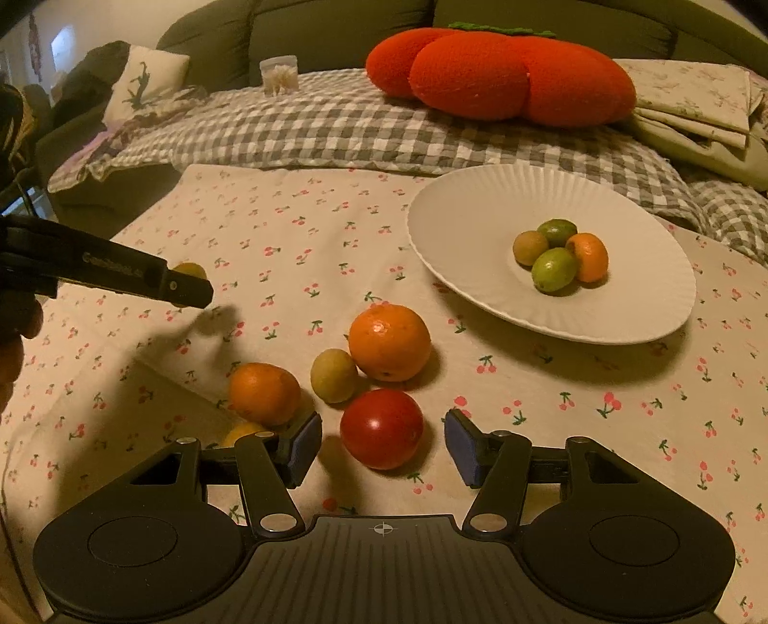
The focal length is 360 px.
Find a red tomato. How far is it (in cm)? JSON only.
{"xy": [382, 425], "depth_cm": 12.6}
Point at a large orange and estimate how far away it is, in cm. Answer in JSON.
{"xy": [265, 393], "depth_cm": 15.5}
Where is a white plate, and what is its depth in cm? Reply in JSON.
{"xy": [465, 220], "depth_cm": 25.4}
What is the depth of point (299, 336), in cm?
21.3
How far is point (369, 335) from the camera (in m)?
0.17
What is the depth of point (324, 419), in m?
0.18
